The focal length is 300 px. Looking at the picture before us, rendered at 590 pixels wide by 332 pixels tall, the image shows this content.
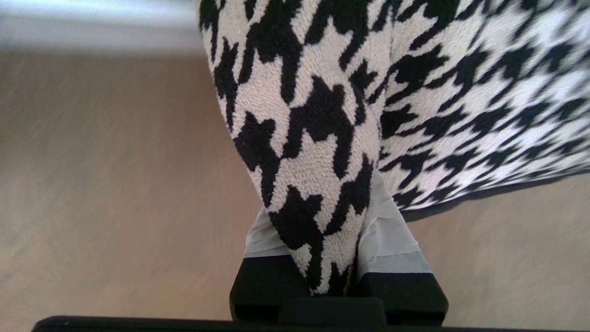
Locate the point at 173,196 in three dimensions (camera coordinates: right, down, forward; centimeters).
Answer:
(-12.5, 2.6, 30.5)

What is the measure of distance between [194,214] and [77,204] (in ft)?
0.347

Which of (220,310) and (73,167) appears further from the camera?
(220,310)

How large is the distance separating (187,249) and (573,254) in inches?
28.03

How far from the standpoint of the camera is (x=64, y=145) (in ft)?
0.866

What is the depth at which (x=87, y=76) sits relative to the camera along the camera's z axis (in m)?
0.260

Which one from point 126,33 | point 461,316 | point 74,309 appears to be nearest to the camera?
point 126,33

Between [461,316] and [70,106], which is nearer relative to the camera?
[70,106]

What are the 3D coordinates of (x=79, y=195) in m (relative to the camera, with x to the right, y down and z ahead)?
(-0.200, 0.023, 0.276)

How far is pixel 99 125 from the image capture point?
271 millimetres

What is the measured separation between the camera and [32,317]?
0.281 meters

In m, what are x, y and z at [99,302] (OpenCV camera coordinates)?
(-0.197, 0.133, 0.299)

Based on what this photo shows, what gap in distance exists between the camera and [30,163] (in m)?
0.257

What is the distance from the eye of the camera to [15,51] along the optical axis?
0.238 m

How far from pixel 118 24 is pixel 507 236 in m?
0.606

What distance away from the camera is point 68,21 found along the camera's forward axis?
20.1 centimetres

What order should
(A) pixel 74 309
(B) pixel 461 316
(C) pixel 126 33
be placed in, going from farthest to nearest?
(B) pixel 461 316
(A) pixel 74 309
(C) pixel 126 33

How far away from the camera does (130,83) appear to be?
0.273 metres

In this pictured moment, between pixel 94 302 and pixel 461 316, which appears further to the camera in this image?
pixel 461 316

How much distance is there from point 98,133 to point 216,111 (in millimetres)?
108

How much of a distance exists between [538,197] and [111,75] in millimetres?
646

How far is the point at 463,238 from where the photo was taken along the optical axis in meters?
0.467

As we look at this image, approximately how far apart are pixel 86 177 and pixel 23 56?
4.24 inches
